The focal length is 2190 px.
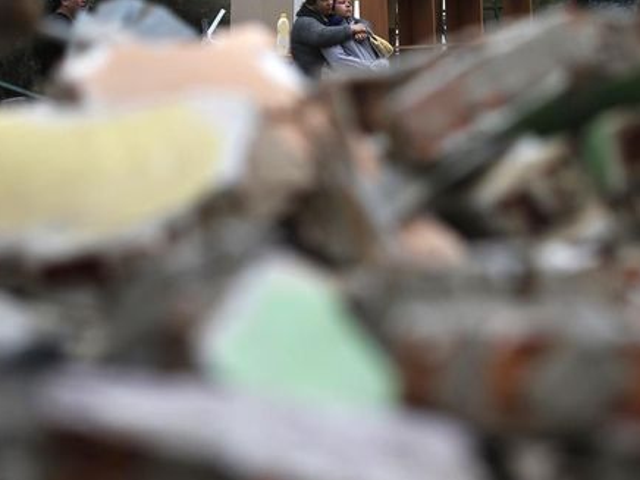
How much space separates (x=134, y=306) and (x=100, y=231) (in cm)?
34

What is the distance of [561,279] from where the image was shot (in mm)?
4155

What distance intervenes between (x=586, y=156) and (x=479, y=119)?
13.2 inches

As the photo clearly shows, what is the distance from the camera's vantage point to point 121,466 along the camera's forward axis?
3628 mm

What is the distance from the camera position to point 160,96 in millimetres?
5075

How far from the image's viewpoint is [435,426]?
147 inches

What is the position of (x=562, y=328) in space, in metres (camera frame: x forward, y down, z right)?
(3.80, 0.15, 0.42)

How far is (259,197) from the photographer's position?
4.43 meters

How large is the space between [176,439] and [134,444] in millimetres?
84

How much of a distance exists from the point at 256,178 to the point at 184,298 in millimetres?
606

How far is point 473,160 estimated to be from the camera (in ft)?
15.7

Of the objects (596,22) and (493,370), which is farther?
(596,22)

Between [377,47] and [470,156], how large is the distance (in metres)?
12.3

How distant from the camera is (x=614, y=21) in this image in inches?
203

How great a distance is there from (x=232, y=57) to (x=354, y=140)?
512 mm

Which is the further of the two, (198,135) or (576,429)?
(198,135)

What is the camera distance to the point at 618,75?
4845mm

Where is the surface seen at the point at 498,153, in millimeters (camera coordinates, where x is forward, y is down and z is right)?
(4784, -189, 389)

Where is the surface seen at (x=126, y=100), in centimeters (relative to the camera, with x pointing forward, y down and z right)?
(507, -32, -45)

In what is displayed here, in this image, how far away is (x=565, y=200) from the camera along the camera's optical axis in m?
4.67
